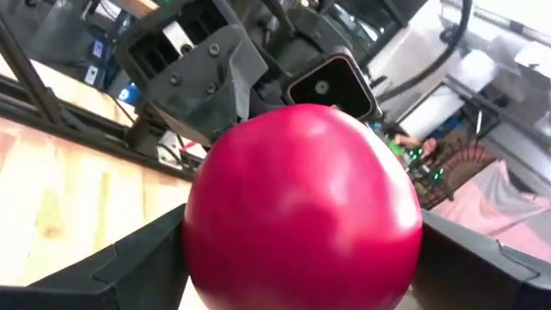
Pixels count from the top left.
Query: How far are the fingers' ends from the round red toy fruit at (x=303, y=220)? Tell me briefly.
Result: About 0.039 m straight-line.
